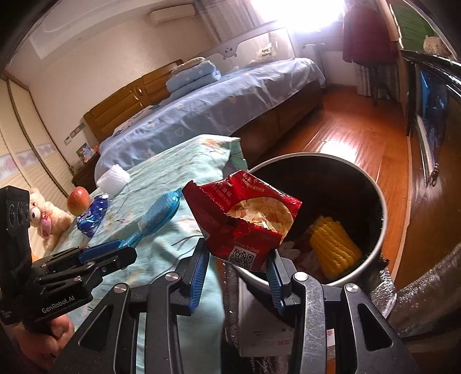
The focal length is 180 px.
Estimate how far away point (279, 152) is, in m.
1.097
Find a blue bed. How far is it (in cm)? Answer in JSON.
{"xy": [219, 106], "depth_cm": 71.7}
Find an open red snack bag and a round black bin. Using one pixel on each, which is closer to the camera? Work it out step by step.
Open red snack bag: at (242, 221), depth ≈ 10.5 cm
Round black bin: at (372, 196), depth ≈ 16.7 cm
Depths: 10.5 < 16.7
Answer: open red snack bag
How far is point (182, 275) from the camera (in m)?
0.081
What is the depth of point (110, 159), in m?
0.549
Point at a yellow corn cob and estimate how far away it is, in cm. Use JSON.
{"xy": [334, 244], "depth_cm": 18.4}
